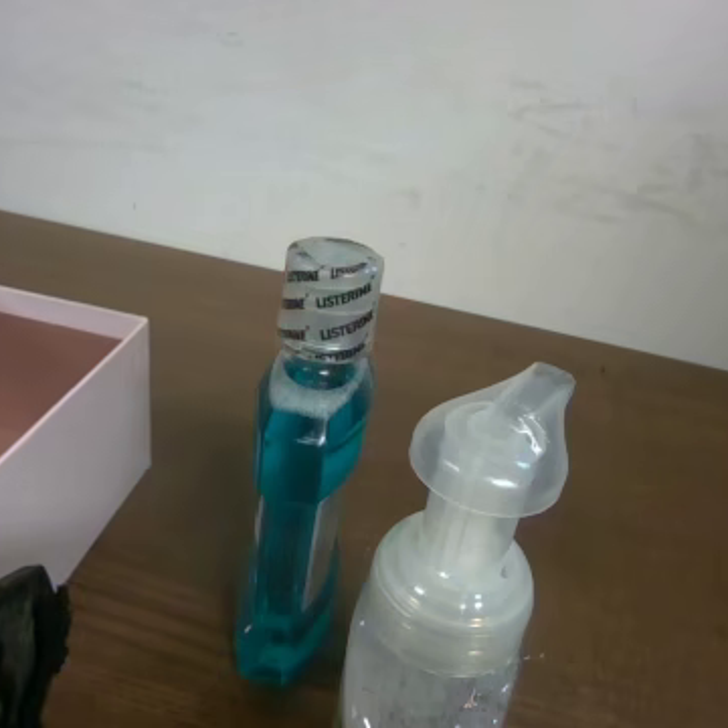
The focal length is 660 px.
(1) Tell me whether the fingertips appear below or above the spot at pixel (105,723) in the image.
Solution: above
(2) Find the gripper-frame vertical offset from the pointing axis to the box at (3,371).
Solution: down by 3.0 inches
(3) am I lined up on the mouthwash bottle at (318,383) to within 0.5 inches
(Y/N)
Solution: N
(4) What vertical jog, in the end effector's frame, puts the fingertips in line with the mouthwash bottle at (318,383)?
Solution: down by 0.9 inches
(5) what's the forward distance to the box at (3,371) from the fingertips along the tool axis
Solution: 9.5 inches
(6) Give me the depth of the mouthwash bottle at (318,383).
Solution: 8.3 inches
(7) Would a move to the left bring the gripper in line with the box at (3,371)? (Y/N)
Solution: Y
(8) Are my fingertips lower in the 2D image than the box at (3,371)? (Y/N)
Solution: Y
